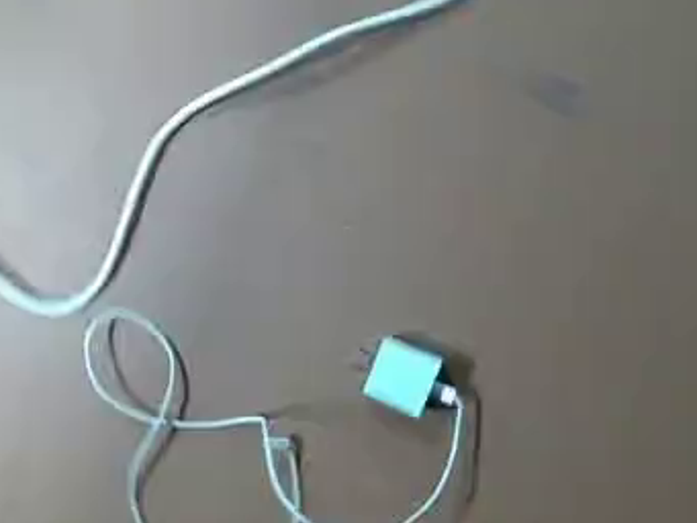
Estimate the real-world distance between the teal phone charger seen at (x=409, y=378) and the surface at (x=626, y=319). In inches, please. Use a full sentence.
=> Measured point to point, the teal phone charger seen at (x=409, y=378) and the surface at (x=626, y=319) are 5.7 inches apart.
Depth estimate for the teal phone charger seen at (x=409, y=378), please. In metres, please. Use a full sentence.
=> Measured from the camera, the teal phone charger seen at (x=409, y=378) is 0.522 metres away.
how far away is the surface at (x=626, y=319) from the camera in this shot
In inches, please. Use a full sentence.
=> The distance from the camera to the surface at (x=626, y=319) is 20.3 inches.
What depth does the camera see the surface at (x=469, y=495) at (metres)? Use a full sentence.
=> The surface at (x=469, y=495) is at a depth of 0.544 metres.
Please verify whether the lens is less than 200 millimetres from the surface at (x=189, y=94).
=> no
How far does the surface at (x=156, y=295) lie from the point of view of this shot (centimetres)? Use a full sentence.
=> Seen from the camera, the surface at (x=156, y=295) lies at a depth of 58.1 centimetres.
